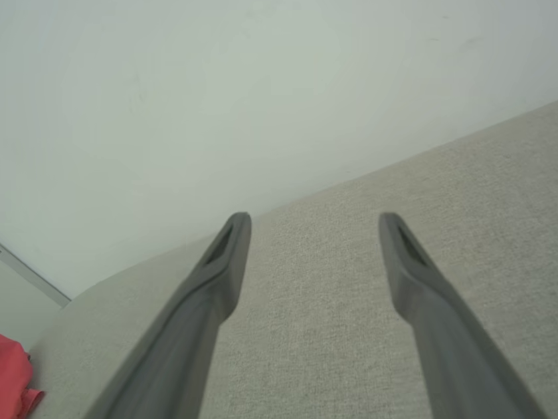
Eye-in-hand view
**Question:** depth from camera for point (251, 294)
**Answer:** 35.6 cm

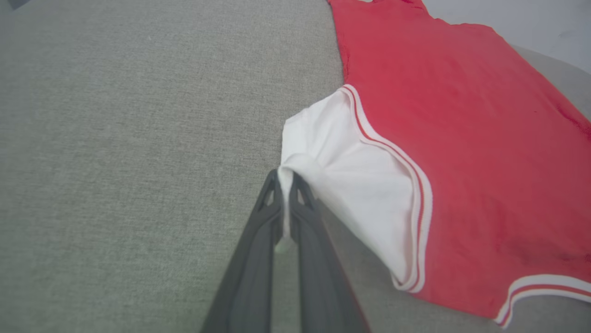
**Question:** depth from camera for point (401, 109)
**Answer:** 23.5 cm

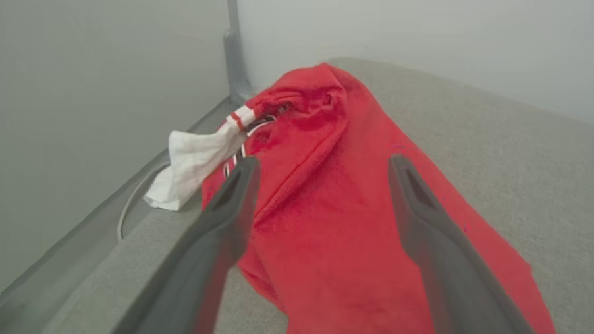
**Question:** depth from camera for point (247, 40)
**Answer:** 78.9 cm

